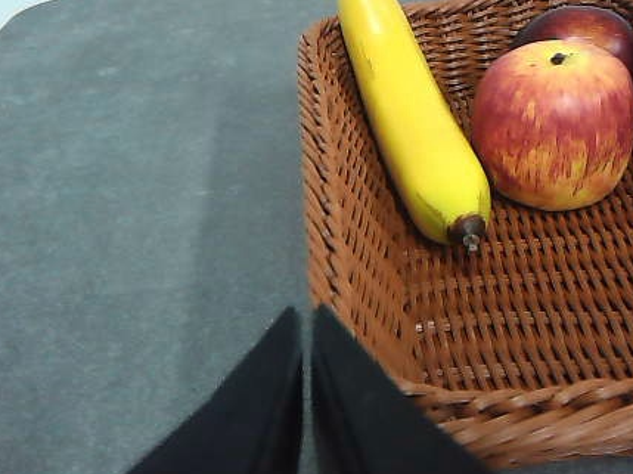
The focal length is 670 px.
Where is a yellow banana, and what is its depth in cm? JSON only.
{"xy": [407, 98], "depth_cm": 32.2}
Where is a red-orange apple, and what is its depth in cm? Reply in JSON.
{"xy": [555, 123], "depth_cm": 27.7}
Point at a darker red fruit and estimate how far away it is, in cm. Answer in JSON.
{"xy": [585, 27], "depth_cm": 32.8}
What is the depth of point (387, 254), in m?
0.281
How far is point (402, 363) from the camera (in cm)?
23.6
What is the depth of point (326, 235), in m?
0.231
